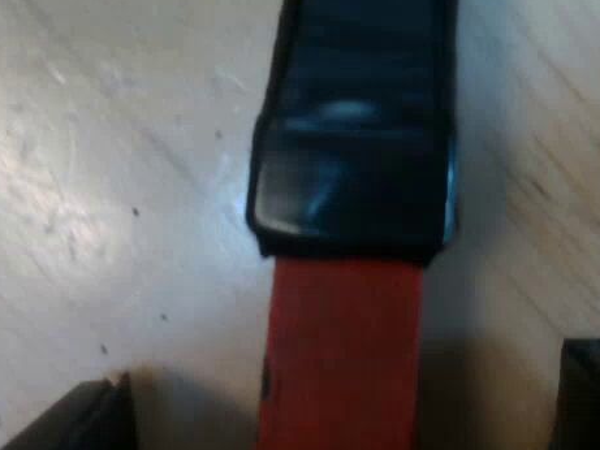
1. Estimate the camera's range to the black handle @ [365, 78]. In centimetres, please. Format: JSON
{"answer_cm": 8.7}
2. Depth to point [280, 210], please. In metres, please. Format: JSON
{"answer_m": 0.089}
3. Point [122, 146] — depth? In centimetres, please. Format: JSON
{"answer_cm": 11.5}
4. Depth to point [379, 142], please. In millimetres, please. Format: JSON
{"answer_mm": 88}
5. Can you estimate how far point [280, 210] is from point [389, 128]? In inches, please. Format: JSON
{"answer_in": 0.6}
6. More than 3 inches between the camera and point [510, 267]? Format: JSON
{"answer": true}
